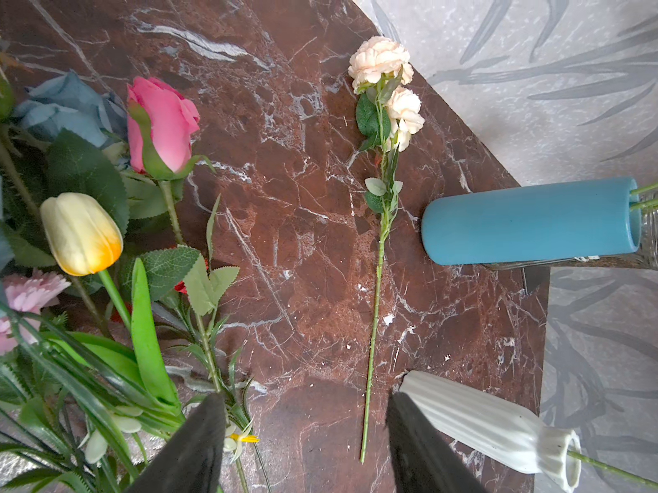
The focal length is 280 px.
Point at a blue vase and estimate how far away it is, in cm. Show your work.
Position in the image: (565, 220)
Edge pixels: (527, 186), (533, 259)
Apparent size = √((533 − 527)² + (259 − 186)²) = 73 px
Actual size ≈ 8.3 cm
Depth = focal length × actual size ÷ apparent size = 280 × 8.3 ÷ 73 = 31.8 cm
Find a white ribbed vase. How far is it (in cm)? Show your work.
Position in the image: (493, 425)
Edge pixels: (481, 452), (505, 400)
Apparent size = √((505 − 481)² + (452 − 400)²) = 57 px
Actual size ≈ 5.9 cm
Depth = focal length × actual size ÷ apparent size = 280 × 5.9 ÷ 57 = 29.0 cm
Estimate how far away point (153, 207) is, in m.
0.203
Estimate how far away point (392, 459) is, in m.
0.090
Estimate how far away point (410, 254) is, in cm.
42.8
